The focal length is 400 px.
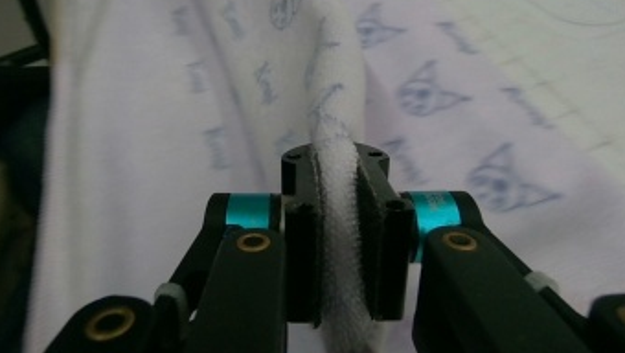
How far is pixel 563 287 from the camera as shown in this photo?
0.145 metres

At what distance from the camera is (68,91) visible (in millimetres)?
237

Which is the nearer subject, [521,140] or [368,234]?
[368,234]

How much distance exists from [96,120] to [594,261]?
24.3 cm

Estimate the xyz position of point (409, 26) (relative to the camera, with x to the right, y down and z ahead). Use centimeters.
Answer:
(5.3, -8.4, 22.3)

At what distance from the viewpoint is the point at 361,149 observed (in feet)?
0.379

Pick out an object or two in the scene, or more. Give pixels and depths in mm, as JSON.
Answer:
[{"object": "towel", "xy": [129, 127], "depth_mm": 214}]

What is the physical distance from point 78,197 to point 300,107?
122 millimetres

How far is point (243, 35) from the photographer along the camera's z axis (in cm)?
20.8

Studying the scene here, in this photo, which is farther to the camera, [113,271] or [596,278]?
[113,271]

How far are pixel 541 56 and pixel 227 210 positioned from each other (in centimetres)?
18.5

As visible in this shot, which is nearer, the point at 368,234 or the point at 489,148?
the point at 368,234

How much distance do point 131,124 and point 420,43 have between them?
16.3 cm

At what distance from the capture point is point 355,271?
0.296 ft

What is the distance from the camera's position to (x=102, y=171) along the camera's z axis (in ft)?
0.655

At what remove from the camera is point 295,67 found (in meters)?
0.174

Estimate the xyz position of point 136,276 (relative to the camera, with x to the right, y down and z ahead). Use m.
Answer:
(-0.075, 0.043, 0.167)

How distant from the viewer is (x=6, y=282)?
27.0 centimetres
